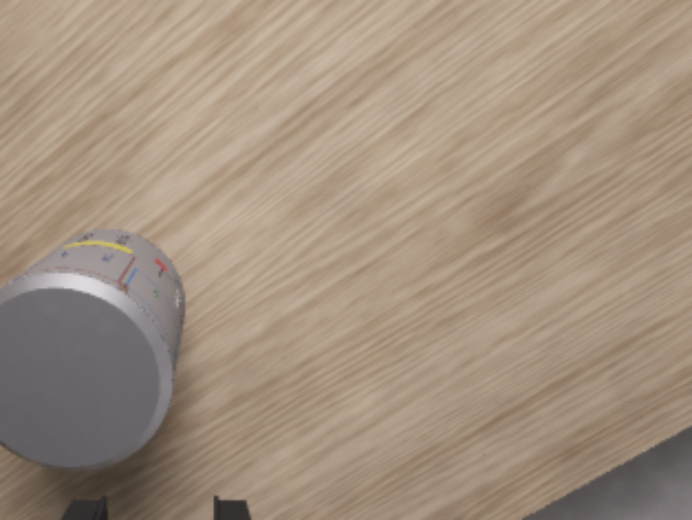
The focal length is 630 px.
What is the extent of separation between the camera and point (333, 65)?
0.994ft

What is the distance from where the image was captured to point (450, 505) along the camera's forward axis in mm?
360

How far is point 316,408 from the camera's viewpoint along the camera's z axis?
333 mm

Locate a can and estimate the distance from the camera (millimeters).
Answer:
(78, 353), 194 millimeters

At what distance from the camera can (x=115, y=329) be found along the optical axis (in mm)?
195

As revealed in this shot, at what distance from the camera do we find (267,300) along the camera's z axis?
317mm
